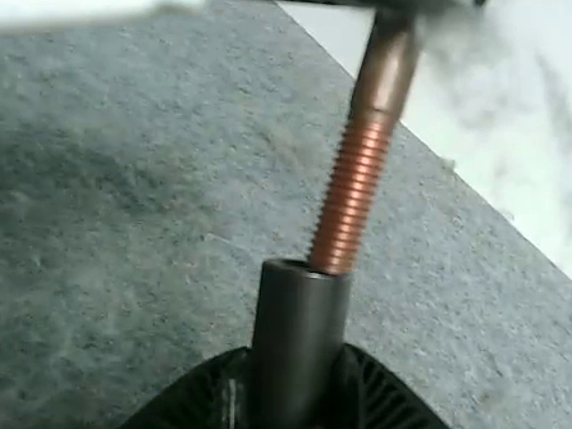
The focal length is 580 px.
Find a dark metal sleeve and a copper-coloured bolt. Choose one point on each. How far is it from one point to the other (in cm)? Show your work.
Dark metal sleeve: at (301, 301), depth ≈ 11.0 cm
Copper-coloured bolt: at (392, 51), depth ≈ 11.6 cm
Offset in the image plane ≈ 5.3 cm
Depth offset = 11.6 − 11.0 = 0.6 cm
Distance = √(offset in the image plane² + depth offset²) = √(5.3² + 0.6²) = 5.3 cm
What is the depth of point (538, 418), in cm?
31.1
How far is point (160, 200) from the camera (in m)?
0.282
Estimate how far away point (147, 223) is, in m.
0.266
